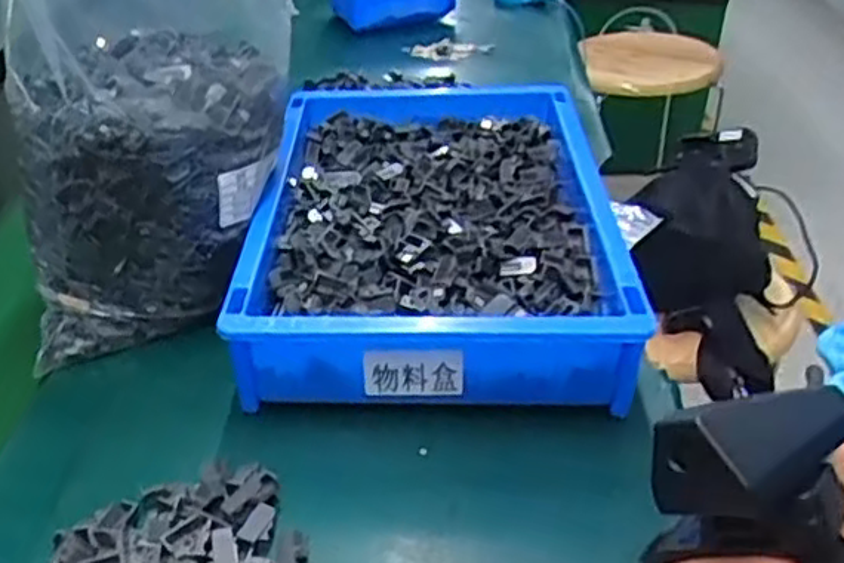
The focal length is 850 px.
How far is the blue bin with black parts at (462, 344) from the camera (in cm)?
54.8
